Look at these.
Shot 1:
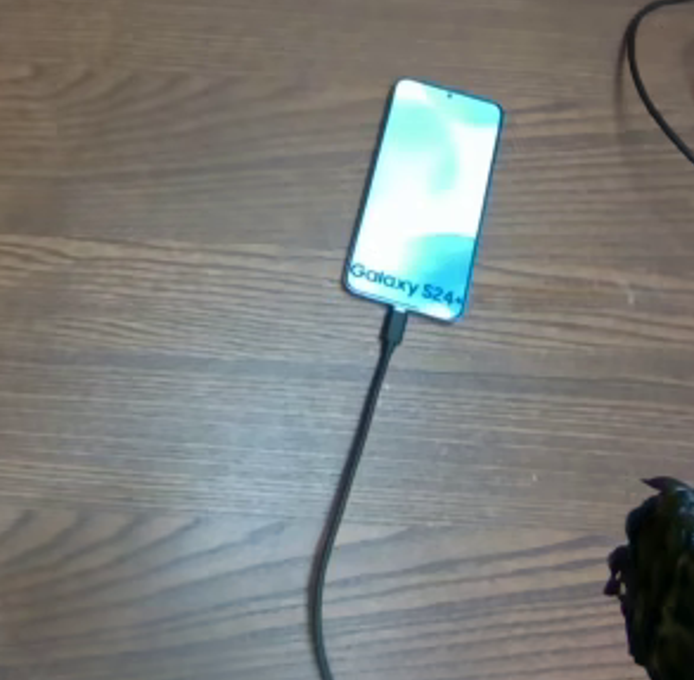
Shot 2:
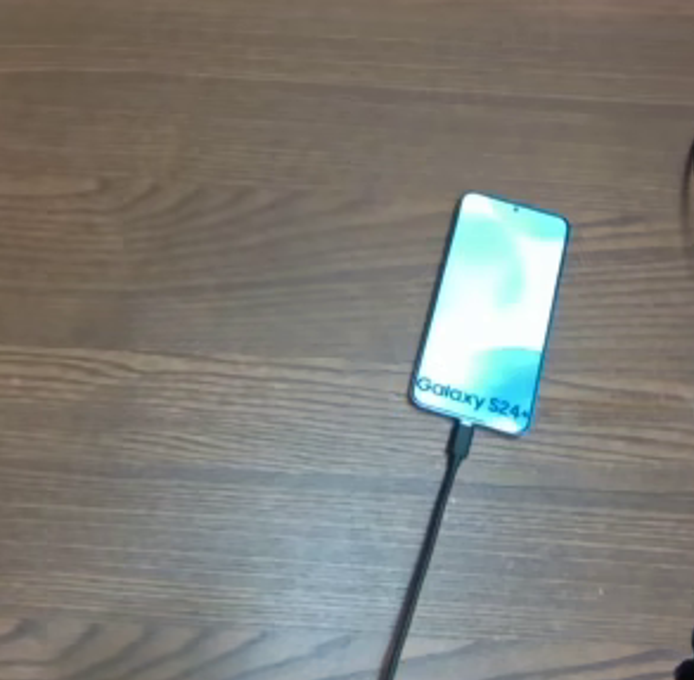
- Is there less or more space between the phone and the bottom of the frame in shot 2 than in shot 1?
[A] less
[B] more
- A
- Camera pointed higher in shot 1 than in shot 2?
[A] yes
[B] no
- B
